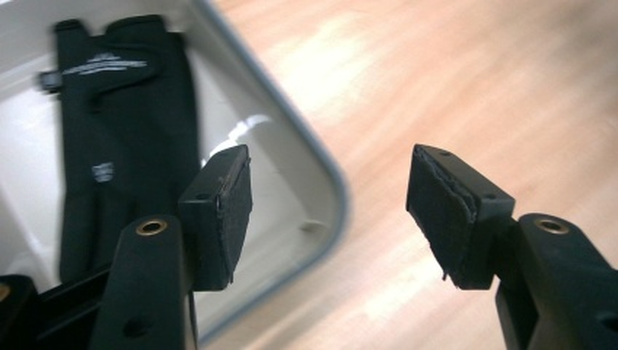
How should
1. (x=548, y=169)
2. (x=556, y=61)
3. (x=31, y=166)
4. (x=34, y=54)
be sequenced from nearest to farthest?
(x=31, y=166) < (x=34, y=54) < (x=548, y=169) < (x=556, y=61)

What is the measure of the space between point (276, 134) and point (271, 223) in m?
0.075

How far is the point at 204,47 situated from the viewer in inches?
11.07

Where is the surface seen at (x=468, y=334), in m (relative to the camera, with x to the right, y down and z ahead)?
(0.124, 0.124, 0.244)

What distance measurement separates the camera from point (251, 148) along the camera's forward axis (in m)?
0.262

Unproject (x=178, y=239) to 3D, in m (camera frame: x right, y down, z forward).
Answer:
(-0.028, 0.014, 0.068)

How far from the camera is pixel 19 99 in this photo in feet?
0.804

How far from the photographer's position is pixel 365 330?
0.235 m

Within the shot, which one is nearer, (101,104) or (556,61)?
(101,104)

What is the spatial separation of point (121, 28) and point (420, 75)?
26.2 centimetres

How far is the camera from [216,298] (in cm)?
22.7

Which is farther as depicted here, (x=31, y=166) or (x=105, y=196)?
(x=31, y=166)

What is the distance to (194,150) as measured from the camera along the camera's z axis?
23.3cm

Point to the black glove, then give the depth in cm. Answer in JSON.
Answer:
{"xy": [124, 123], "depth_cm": 22.7}

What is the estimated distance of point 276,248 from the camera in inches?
9.50

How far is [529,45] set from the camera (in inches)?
13.21

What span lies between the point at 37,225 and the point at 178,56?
159mm

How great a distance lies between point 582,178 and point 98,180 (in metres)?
0.412
